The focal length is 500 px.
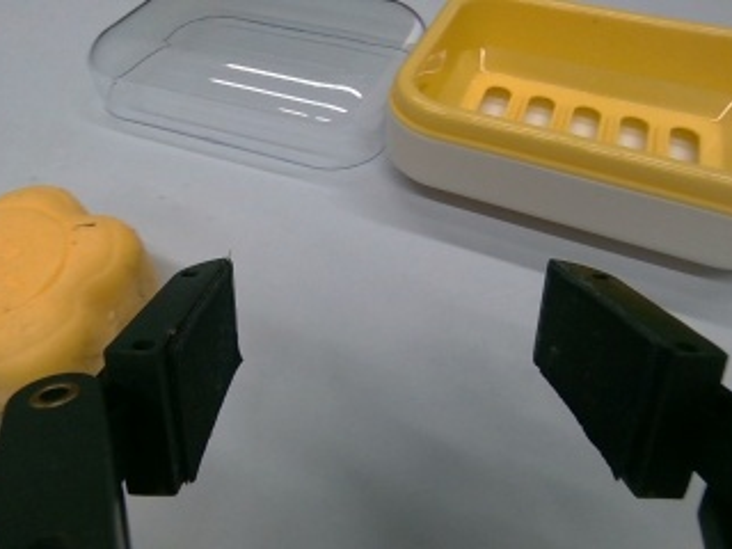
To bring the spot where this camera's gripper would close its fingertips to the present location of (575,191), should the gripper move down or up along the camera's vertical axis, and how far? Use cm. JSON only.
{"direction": "up", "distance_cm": 3.3}

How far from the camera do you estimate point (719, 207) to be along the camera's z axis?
0.136m

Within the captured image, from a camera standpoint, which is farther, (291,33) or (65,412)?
(291,33)

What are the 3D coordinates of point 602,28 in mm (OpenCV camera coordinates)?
(90, -93, 192)

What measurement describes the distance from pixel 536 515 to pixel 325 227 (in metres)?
0.105

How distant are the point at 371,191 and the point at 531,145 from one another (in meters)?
0.059

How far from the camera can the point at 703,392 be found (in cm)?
6.9

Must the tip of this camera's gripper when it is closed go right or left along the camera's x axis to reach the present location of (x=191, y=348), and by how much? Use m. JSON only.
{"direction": "left", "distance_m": 0.030}

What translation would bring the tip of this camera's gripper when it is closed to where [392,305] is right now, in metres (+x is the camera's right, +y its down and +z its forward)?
(0.004, 0.001, 0.039)

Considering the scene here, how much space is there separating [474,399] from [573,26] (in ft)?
0.496

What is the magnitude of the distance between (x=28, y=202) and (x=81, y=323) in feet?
0.141

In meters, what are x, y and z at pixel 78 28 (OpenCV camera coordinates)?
(-0.151, -0.129, 0.252)

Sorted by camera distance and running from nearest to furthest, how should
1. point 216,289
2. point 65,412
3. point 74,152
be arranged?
1. point 65,412
2. point 216,289
3. point 74,152

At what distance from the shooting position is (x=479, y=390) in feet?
0.446

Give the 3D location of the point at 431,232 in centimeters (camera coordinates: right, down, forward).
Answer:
(2.2, -1.4, 17.0)

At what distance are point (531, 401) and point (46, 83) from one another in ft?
0.801

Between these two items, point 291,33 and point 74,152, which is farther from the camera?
point 291,33

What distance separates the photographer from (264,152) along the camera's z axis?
0.635ft

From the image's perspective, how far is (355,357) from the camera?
5.55 inches

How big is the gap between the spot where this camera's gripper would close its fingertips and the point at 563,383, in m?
0.040

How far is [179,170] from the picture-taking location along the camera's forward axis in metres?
0.187

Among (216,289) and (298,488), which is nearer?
(216,289)

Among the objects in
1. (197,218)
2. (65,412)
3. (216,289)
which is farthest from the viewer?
(197,218)

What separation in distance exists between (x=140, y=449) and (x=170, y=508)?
2.31 inches

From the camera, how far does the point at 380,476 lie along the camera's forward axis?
0.121m

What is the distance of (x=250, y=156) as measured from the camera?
7.57 inches

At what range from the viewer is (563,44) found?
200 mm
